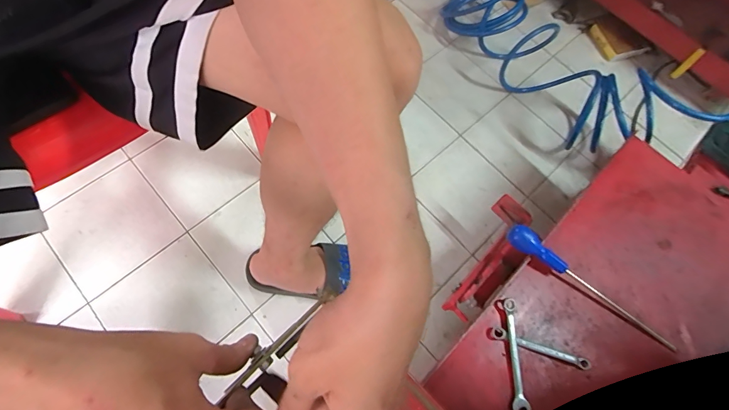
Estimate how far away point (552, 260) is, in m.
0.531
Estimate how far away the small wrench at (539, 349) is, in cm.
52.4
